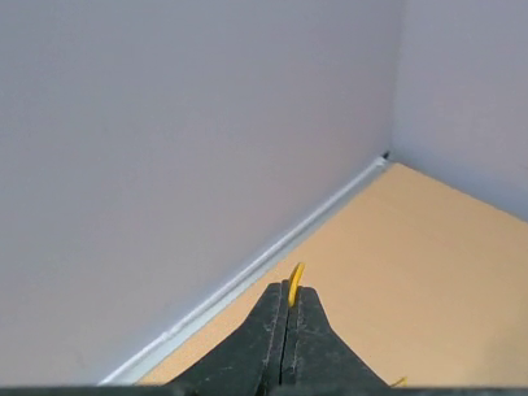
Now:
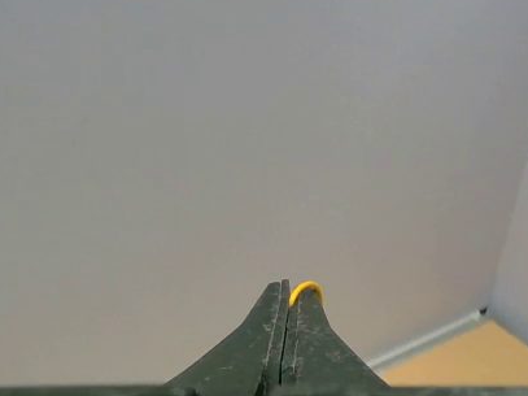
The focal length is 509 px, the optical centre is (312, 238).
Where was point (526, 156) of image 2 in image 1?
out of view
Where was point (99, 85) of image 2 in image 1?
out of view
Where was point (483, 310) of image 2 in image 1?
[385, 155]
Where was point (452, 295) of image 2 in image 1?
[356, 147]
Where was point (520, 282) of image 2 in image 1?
[421, 118]
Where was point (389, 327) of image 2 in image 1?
[300, 195]
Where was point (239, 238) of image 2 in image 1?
[106, 131]
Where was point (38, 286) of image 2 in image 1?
out of view
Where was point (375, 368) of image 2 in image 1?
[294, 240]
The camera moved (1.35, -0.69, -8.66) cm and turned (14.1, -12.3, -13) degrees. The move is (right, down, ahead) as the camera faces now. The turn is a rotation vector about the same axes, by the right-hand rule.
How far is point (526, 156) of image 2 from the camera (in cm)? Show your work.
Same point in image 1: out of view, so can't triangulate
Depth ≈ 86.4 cm
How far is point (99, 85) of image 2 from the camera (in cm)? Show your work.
Same point in image 1: out of view, so can't triangulate
Depth ≈ 45.7 cm
